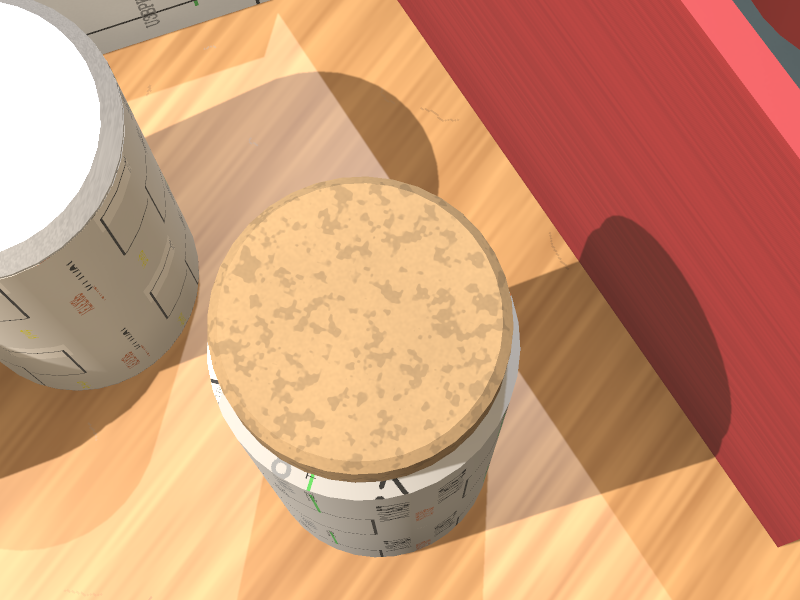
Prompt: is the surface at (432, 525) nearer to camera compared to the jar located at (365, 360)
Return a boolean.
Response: False

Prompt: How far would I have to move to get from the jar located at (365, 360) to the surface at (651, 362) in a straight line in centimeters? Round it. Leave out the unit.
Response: 17

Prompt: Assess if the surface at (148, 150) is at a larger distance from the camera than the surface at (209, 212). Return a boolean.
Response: False

